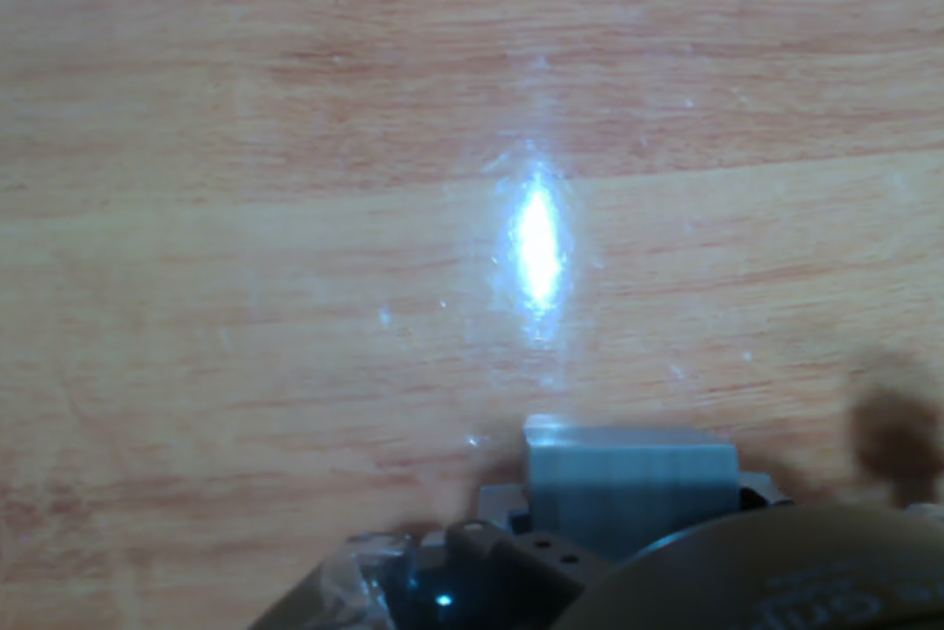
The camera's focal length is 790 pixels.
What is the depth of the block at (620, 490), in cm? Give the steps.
Physical span ≈ 4.7 cm
Edges: (528, 482), (735, 502)
Apparent span = sqrt((735 - 528)^2 + (502 - 482)^2) = 208 px
Distance from the camera = focal length * physical span / apparent span = 790 * 4.7 / 208 = 17.9 cm
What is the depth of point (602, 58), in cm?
23.9
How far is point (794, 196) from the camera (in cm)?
23.4
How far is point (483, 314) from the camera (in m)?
0.24
